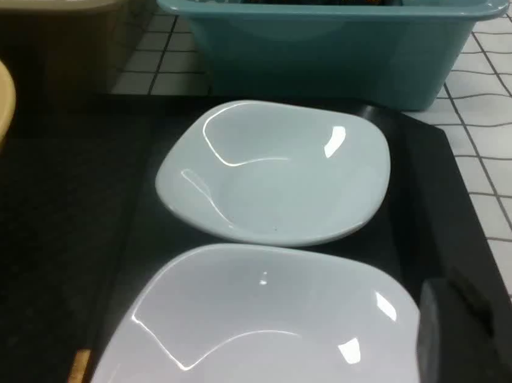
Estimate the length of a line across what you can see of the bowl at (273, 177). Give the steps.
Actual size ≈ 12.6 cm
Edge pixels: (164, 159), (385, 190)
Size in pixels = sqrt((385 - 164)^2 + (190 - 159)^2) = 223 px
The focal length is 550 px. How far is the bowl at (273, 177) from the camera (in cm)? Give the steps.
Depth = focal length * actual size / size in pixels = 550 * 12.6 / 223 = 31.1 cm
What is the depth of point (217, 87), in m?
0.41
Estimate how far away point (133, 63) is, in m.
0.47
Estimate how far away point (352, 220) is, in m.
0.28
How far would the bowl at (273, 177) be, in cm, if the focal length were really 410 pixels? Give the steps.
Depth = focal length * actual size / size in pixels = 410 * 12.6 / 223 = 23.2 cm
